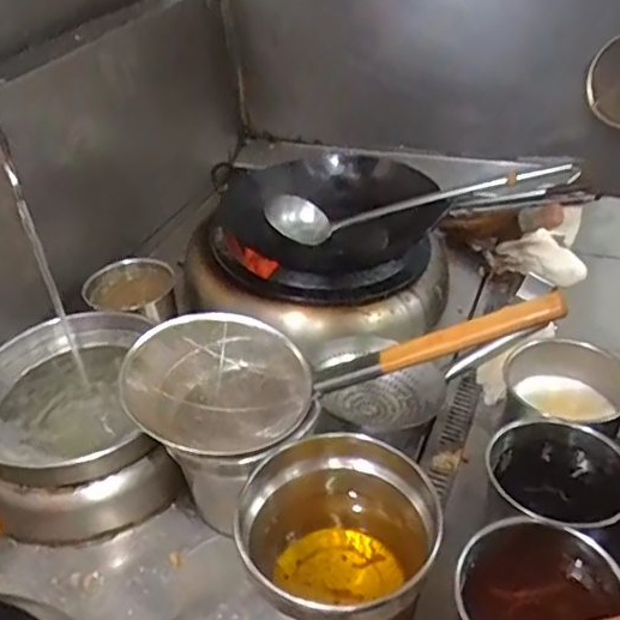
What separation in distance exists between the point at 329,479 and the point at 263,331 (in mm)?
250

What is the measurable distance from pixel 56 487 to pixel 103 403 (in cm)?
13.7

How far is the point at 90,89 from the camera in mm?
1397

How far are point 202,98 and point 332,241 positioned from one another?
567 mm

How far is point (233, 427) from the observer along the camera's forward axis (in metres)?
0.897

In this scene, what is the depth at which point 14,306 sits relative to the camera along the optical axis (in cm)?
122.1

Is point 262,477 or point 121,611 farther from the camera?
point 121,611

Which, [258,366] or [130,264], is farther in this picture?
[130,264]

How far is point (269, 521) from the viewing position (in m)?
0.772

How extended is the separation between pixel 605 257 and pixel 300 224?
81.9 cm

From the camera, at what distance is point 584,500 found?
0.843 meters

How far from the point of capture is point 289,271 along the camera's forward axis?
1288mm

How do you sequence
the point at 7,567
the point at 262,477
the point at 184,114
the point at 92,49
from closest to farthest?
the point at 262,477
the point at 7,567
the point at 92,49
the point at 184,114

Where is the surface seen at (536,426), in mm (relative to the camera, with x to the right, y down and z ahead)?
(299, 153, 900)

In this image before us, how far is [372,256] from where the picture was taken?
53.86 inches

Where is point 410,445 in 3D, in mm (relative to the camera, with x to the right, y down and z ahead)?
(161, 217, 1092)

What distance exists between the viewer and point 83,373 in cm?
104.4

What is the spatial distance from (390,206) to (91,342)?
67.1 centimetres

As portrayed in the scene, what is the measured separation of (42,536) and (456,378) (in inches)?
27.49

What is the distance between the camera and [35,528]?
38.97 inches

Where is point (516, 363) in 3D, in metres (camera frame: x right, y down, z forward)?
(0.321, 0.084, 1.062)

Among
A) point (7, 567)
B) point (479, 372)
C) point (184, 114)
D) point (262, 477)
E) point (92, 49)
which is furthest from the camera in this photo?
point (184, 114)
